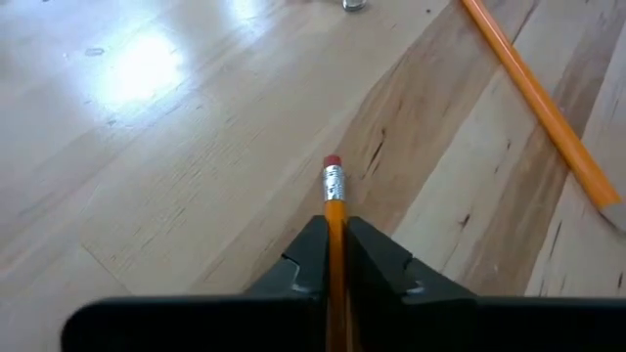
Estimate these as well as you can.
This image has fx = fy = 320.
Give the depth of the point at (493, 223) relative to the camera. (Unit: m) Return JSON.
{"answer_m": 0.106}
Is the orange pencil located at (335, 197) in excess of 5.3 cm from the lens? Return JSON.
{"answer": true}
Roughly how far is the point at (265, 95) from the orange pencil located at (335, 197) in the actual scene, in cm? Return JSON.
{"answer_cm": 5.9}
